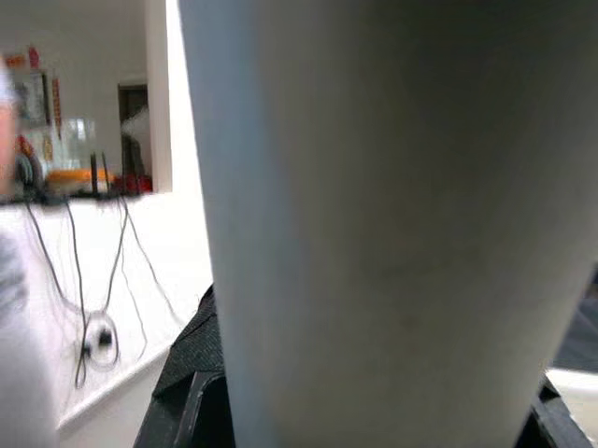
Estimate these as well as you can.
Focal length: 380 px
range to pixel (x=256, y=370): 0.057m
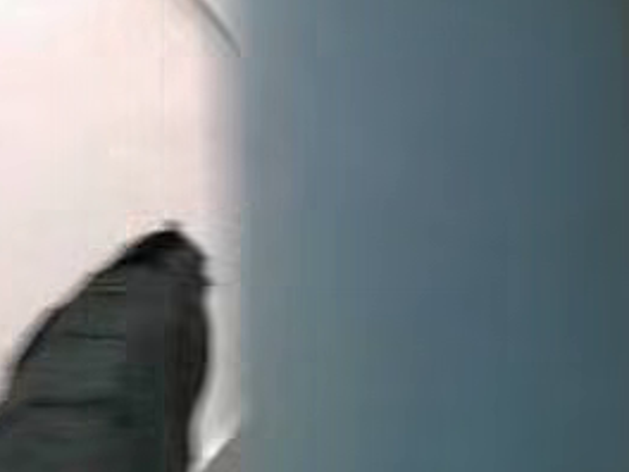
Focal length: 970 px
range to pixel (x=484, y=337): 0.050m
